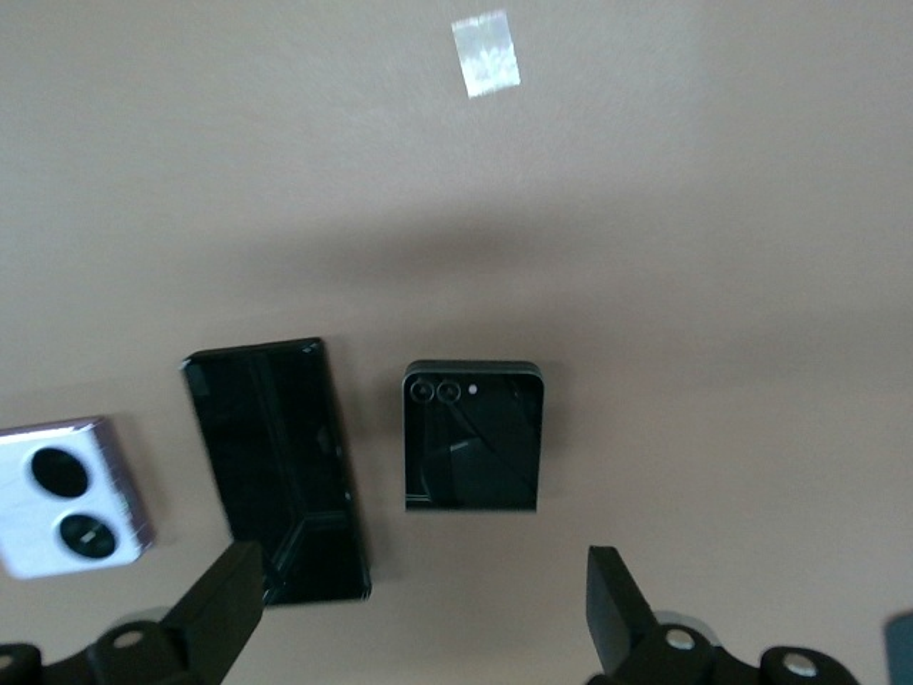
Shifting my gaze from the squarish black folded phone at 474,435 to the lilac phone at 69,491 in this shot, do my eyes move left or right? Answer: Left
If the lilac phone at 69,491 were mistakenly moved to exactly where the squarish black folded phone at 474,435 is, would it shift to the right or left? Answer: Right
